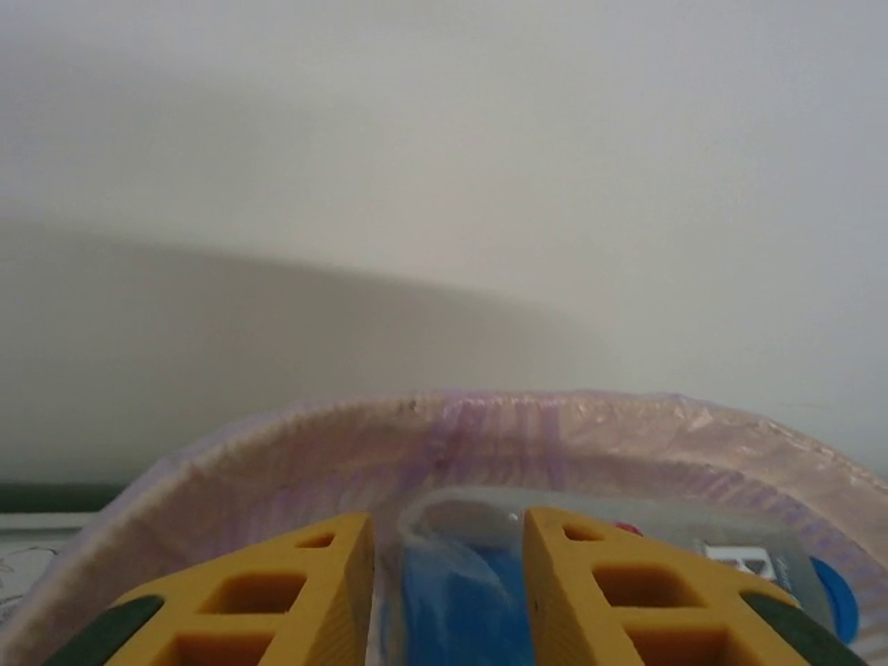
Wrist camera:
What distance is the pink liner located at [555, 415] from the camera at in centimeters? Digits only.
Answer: 14.5
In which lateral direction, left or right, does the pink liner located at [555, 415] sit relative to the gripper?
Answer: right
